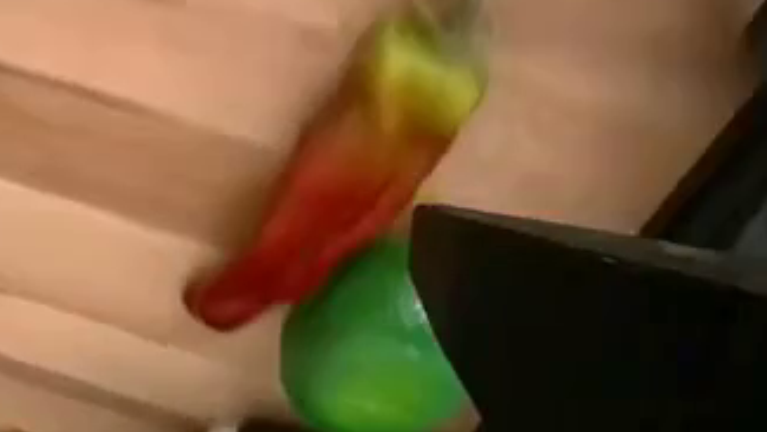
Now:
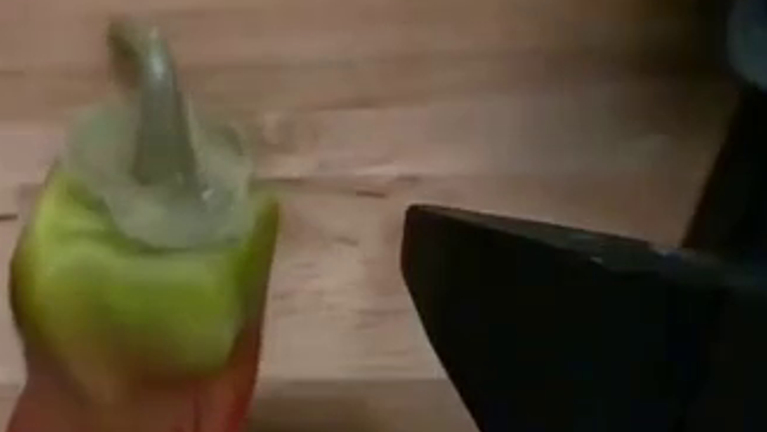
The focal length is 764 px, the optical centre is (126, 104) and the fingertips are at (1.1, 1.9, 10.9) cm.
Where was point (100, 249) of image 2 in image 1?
[418, 53]
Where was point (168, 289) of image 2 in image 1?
[445, 82]
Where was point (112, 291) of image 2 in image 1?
[419, 74]
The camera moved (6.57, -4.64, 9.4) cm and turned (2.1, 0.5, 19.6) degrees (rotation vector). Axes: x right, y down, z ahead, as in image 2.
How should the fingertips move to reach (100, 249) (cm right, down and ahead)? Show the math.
Same point in image 1: (418, 53)
Lens distortion: small
Without the rotation = (418, 53) rotated by (-2.1, -0.5, -19.6) degrees = (380, -12)
Parallax in x = 380 - 100 = 280 px
Pixels from centre = 380 - 126 = 254 px
Depth = (focal length × move right - pixels from centre × move ahead) / parallax = (764 × 6.57 - 254 × 9.4) / 280 = (5019.48 - 2387.6) / 280 = 2631.88 / 280 = 9.4 cm
Right of the camera = (x - centre x) × depth / focal length = (100 - 126) × 9.4 / 764 = -0.3 cm
Down from the camera = (y - centre y) × depth / focal length = (249 - 104) × 9.4 / 764 = 1.8 cm
Offset = (right, down, depth) - fingertips = (-0.3, 1.8, 9.4) - (1.1, 1.9, 10.9) = (-1.4, -0.1, -1.5) cm
Between the fingers? yes
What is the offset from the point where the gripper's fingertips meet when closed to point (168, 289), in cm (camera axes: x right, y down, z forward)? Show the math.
Same point in image 1: (445, 82)
Lens distortion: small
Without the rotation = (445, 82) rotated by (-2.1, -0.5, -19.6) degrees = (415, 6)
Parallax in y = 6 - 289 = -283 px
Pixels from centre = 6 - 104 = -98 px
Depth = (focal length × move down - pixels from centre × move ahead) / parallax = (764 × (-4.64) - (-98) × 9.4) / (-283) = (-3544.96 - (-921.2)) / (-283) = -2623.76 / (-283) = 9.3 cm
Right of the camera = (x - centre x) × depth / focal length = (168 - 126) × 9.3 / 764 = 0.5 cm
Down from the camera = (y - centre y) × depth / focal length = (289 - 104) × 9.3 / 764 = 2.3 cm
Offset = (right, down, depth) - fingertips = (0.5, 2.3, 9.3) - (1.1, 1.9, 10.9) = (-0.6, 0.4, -1.6) cm
Between the fingers? yes
